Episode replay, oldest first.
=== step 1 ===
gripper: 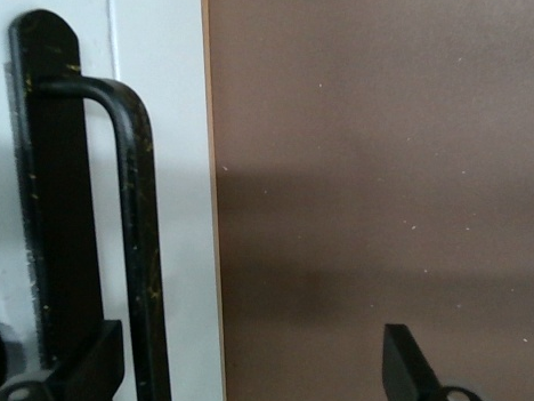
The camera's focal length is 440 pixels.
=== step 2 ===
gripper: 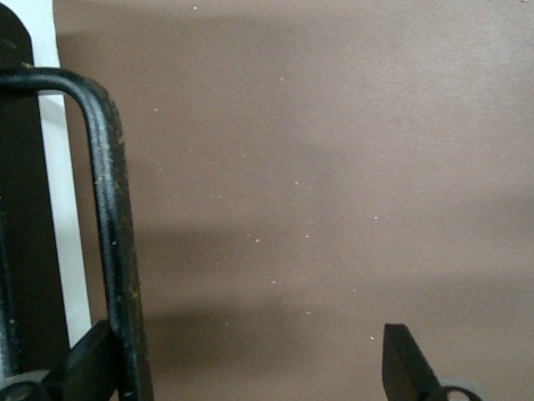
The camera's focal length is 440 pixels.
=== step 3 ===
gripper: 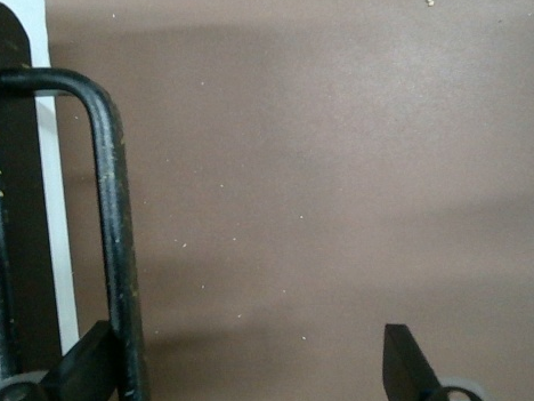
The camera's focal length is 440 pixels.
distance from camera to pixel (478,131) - 11.4 in
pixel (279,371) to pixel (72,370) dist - 7.9 in
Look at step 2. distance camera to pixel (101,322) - 5.8 in
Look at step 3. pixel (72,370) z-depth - 4.8 in
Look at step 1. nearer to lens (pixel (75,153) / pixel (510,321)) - pixel (75,153)
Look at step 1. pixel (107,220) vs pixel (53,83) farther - pixel (107,220)
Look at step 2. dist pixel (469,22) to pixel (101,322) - 10.5 in
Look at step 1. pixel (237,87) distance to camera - 11.5 in
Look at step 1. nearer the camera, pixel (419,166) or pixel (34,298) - pixel (34,298)
